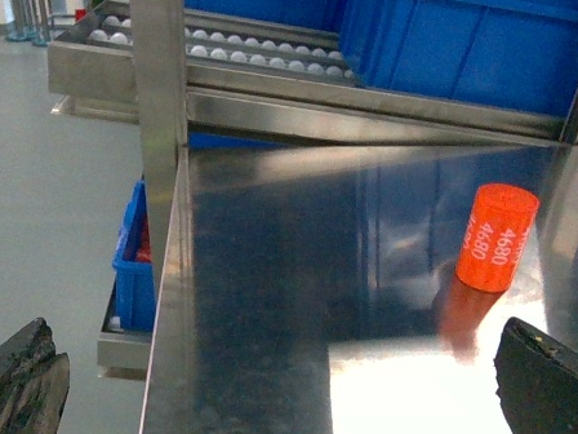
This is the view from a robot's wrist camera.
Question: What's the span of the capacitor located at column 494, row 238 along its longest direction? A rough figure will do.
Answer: 4 in.

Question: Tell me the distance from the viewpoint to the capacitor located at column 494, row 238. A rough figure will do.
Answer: 17 in.

